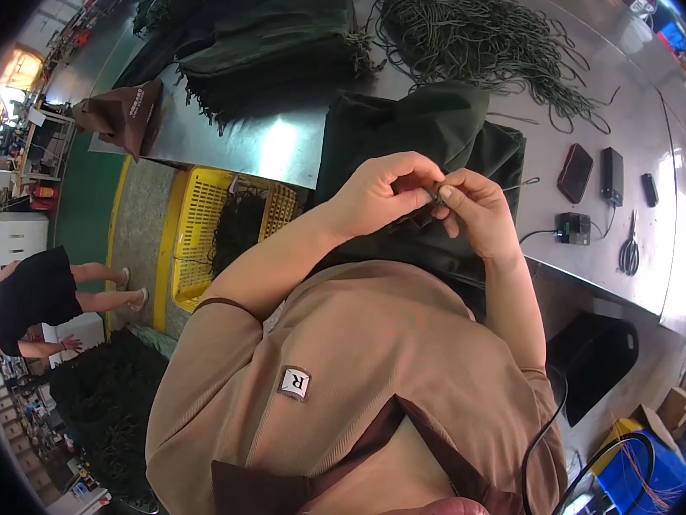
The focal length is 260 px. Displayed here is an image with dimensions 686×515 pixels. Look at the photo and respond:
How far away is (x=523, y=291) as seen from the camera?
0.882ft

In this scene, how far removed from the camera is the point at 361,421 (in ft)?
0.531

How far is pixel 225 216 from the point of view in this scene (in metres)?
1.143

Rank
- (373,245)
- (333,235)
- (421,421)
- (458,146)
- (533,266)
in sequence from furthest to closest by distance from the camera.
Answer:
(533,266) → (373,245) → (458,146) → (333,235) → (421,421)

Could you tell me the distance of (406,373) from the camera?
213 mm

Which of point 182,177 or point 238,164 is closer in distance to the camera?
point 238,164

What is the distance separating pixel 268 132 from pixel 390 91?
0.295 meters

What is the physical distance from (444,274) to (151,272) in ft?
5.286

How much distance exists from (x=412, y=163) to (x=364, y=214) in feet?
0.245

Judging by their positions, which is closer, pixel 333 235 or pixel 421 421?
pixel 421 421

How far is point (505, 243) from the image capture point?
261mm

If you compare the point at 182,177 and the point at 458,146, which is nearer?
the point at 458,146

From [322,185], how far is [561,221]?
0.538 metres

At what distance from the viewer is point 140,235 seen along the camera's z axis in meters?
1.299

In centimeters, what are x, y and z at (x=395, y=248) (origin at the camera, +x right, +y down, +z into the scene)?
(10.2, -1.8, 50.5)

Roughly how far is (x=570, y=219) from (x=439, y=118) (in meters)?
0.382

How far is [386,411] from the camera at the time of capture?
0.172m

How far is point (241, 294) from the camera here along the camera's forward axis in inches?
12.34

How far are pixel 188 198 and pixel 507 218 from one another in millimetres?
1079

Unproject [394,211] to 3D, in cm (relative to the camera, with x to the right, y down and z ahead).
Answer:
(5.5, -4.9, 27.7)

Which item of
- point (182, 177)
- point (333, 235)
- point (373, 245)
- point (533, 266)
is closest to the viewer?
point (333, 235)

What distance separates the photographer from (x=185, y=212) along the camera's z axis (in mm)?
938

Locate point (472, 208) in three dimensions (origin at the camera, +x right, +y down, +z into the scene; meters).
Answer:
(0.141, -0.054, 0.261)
